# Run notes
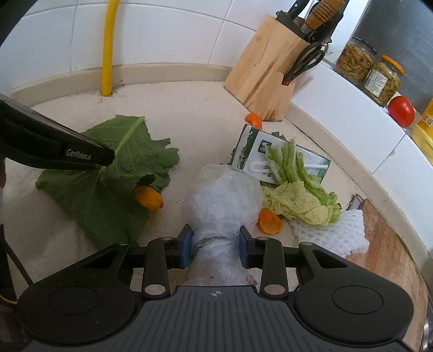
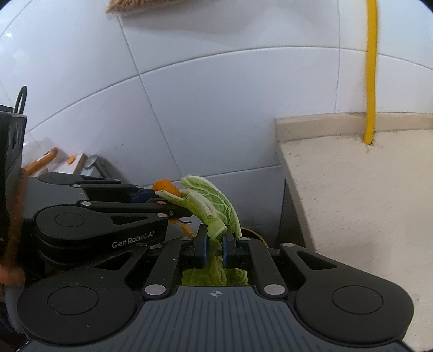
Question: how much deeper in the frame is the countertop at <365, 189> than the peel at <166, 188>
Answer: 6.8 cm

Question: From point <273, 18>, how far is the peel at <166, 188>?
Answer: 26.8 cm

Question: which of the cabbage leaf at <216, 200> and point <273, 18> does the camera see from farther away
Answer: point <273, 18>

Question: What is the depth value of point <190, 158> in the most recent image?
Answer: 40.3 cm

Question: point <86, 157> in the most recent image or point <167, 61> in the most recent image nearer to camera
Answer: point <167, 61> in the most recent image

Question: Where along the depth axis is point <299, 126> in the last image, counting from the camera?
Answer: 32.9 cm

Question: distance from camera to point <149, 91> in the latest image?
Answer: 29.0 cm

